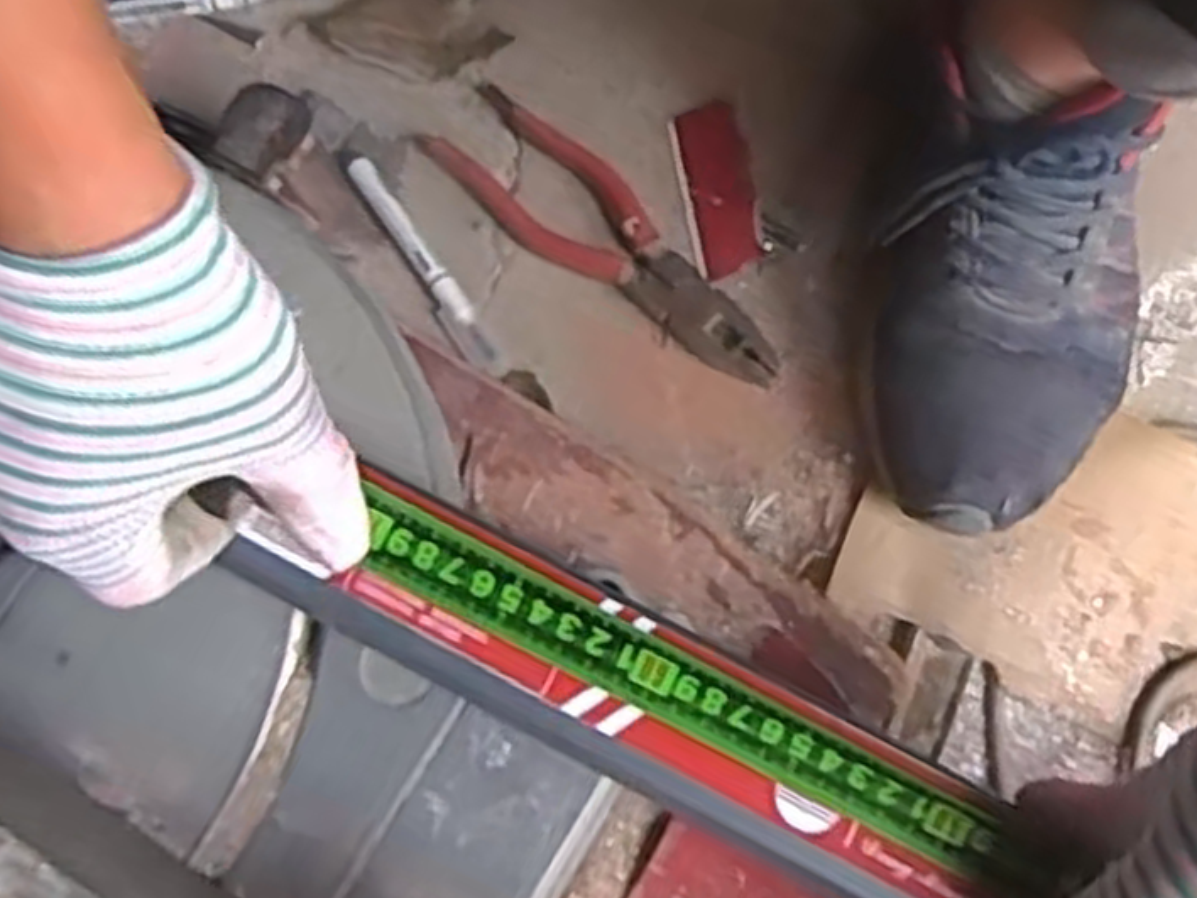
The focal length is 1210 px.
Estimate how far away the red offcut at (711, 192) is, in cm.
56.8
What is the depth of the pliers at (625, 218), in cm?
55.6
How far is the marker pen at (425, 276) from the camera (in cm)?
55.4
